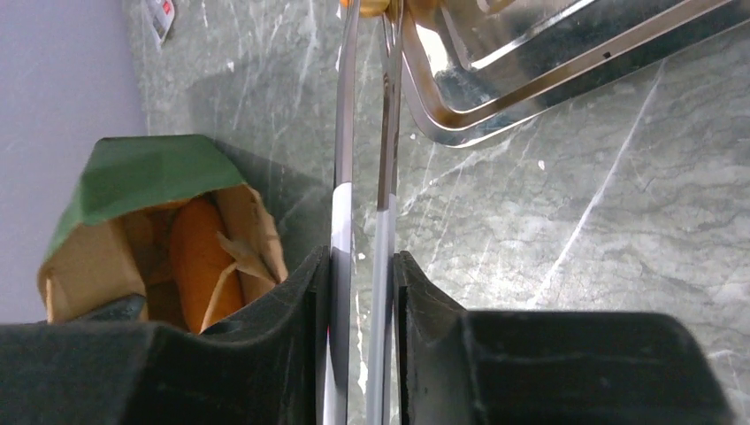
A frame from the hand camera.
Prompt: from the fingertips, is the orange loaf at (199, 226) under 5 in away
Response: no

